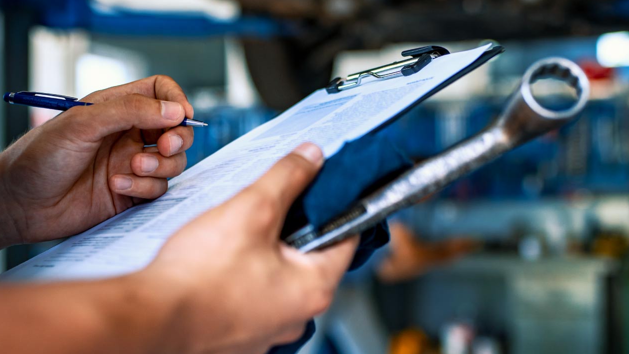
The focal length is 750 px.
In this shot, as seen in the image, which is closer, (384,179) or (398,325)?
(384,179)

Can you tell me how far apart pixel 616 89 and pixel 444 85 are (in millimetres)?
5142

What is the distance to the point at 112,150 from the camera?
2.94 feet

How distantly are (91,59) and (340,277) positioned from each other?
7.15 meters

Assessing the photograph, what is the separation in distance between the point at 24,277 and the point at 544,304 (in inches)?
181

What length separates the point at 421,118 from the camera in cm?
557

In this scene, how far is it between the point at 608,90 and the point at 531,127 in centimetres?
520

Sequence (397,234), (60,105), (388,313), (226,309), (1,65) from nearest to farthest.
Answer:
(226,309), (60,105), (1,65), (397,234), (388,313)

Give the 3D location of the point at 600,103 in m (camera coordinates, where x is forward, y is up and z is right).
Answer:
(5.12, 0.50, 1.97)

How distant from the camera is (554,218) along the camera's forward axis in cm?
545

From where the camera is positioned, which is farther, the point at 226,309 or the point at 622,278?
the point at 622,278

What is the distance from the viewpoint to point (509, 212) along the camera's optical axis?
5.62 m

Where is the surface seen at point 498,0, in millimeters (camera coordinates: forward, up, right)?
(3108, 735, 767)

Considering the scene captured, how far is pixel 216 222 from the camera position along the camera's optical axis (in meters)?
0.52

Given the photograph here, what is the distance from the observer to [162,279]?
1.58ft

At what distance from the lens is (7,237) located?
2.83 feet

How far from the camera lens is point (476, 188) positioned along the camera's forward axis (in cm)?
558

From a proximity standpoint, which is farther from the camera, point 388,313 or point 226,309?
point 388,313

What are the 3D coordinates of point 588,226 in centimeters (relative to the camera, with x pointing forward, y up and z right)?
(536, -35, 197)

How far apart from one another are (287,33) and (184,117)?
2.77 m

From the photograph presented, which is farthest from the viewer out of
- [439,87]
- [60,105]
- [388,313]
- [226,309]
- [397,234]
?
[388,313]

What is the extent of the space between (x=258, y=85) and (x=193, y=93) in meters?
2.71

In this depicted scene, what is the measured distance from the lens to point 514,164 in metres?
5.43
